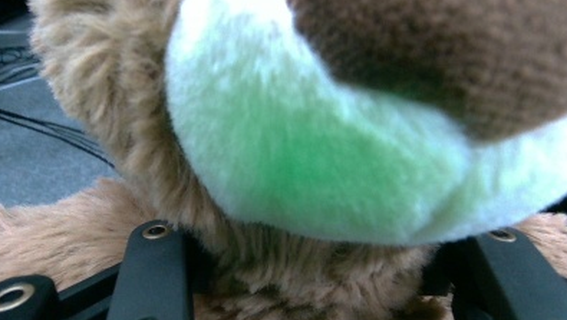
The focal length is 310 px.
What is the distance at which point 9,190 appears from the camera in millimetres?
1125

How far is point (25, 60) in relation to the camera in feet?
5.619

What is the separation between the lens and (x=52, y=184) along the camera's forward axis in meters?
1.176

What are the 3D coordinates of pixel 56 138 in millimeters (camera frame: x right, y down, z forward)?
(-1000, -95, 1359)

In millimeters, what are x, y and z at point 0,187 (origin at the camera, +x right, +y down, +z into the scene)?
(-1036, 100, 1125)

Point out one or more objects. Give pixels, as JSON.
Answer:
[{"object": "white muzzle", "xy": [300, 157]}]

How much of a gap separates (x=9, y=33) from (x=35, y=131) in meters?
0.825

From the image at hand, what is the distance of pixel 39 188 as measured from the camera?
1.152 metres

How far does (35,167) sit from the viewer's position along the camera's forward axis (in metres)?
1.222

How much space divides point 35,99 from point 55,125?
0.251 meters

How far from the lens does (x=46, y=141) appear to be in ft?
4.375

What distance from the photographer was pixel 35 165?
1.226m

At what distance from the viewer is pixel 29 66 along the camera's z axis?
5.544 ft
